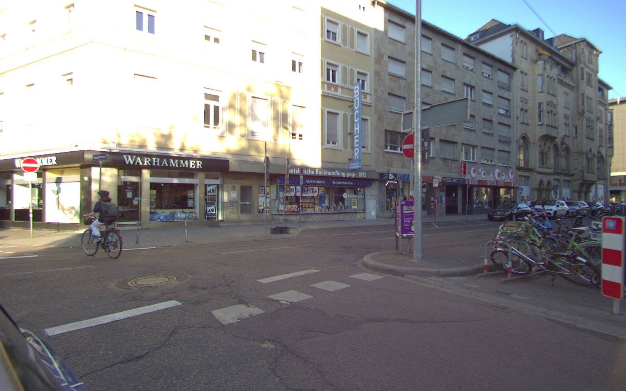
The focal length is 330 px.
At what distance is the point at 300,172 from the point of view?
67.5 ft

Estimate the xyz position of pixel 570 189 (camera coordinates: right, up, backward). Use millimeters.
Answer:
(38152, 693, -47257)

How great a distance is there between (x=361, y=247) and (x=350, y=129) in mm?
14899

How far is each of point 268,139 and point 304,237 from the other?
7.84 m

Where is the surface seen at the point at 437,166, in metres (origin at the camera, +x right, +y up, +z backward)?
(11.58, 2.46, -29.20)

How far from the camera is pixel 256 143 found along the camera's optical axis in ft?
63.9

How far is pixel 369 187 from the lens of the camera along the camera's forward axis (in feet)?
80.5

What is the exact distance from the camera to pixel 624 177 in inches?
2832

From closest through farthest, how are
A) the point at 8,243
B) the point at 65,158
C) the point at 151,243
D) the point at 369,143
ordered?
1. the point at 151,243
2. the point at 8,243
3. the point at 65,158
4. the point at 369,143

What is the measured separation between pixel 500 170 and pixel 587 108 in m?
25.7

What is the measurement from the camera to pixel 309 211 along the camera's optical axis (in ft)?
72.9

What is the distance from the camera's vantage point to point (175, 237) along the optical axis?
13.4 metres

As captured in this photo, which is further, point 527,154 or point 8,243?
point 527,154

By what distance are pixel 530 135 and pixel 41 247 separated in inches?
1857

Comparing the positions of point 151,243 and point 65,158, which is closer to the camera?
point 151,243

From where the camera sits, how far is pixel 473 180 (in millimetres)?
32350

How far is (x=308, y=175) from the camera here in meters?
20.9

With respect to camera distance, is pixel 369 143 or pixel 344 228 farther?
pixel 369 143

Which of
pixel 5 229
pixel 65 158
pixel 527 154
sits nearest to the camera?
pixel 65 158

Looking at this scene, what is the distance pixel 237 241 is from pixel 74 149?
8283 millimetres

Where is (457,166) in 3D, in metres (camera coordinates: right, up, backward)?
(14.19, 2.55, -30.93)

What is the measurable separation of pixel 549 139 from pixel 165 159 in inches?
1782

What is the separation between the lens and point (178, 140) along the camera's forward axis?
16984 millimetres
